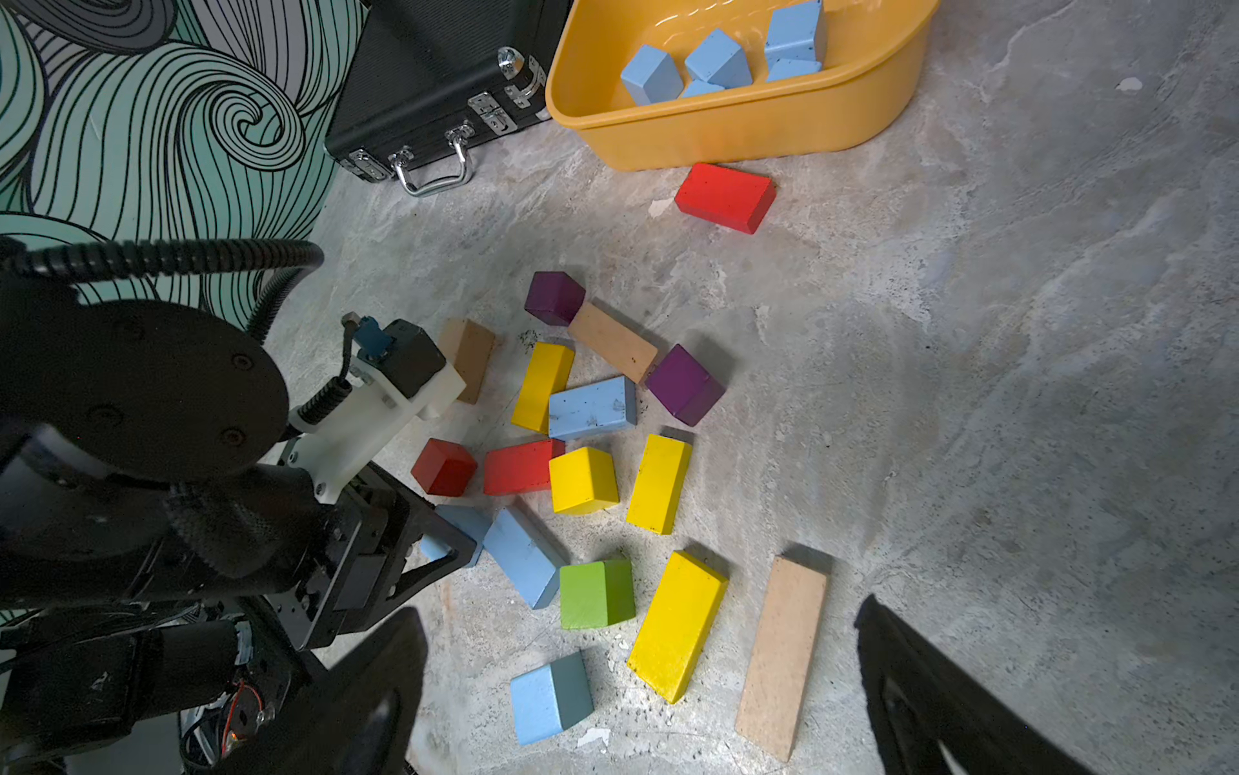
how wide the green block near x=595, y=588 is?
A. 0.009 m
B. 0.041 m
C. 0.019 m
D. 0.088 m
B.
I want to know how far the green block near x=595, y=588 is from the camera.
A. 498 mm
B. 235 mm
B.
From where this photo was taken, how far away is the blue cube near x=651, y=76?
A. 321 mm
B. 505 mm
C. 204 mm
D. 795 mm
A.
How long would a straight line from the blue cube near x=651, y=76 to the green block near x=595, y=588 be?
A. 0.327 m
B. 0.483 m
A.
